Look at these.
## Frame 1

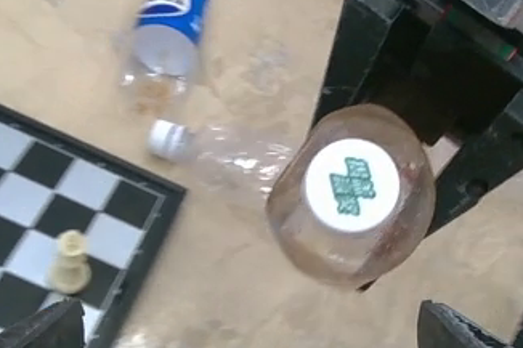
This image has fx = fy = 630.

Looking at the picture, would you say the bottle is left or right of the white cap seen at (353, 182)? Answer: left
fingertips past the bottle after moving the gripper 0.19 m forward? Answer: no
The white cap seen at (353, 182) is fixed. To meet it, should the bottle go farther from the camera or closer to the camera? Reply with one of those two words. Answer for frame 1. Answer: closer
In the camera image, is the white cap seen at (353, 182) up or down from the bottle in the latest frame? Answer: down
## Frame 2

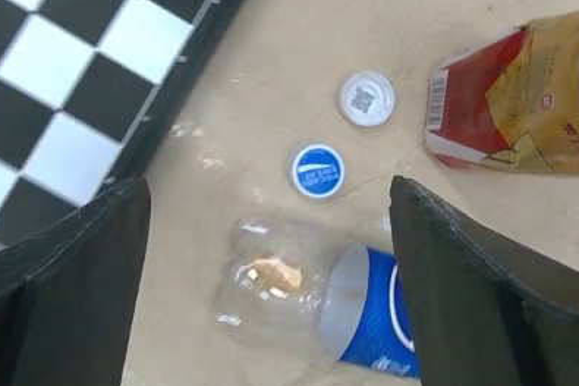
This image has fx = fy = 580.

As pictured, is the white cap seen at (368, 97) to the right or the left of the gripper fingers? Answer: right
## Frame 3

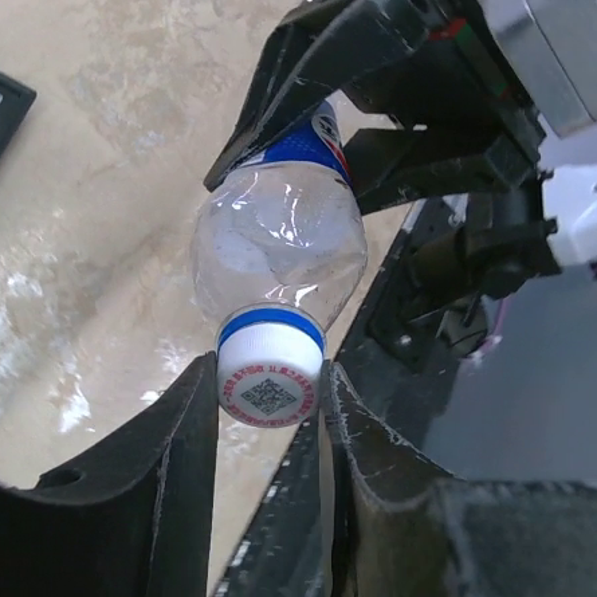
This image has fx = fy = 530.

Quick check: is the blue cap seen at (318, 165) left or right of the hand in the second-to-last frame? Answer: right
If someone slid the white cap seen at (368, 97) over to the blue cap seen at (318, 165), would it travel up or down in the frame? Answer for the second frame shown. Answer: down
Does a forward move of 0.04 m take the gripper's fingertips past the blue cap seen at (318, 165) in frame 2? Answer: no
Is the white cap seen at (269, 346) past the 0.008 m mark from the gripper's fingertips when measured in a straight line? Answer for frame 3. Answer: yes
